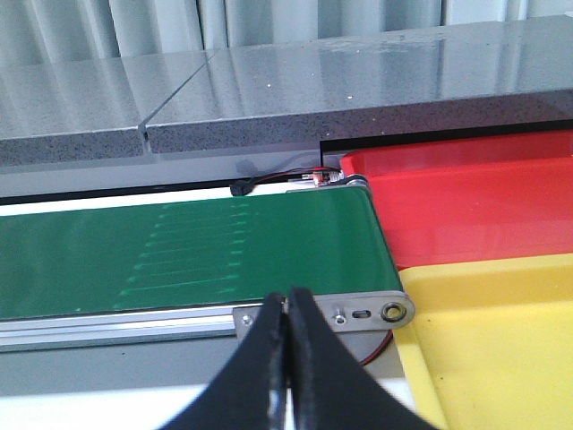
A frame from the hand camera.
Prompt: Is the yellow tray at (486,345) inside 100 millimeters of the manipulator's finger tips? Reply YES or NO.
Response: NO

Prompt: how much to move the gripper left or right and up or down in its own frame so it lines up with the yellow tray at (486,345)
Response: 141 millimeters to the right / 135 millimeters down

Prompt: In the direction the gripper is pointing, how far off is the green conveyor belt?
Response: 208 millimeters

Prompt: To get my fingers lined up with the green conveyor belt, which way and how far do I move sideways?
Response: 56 millimeters to the left

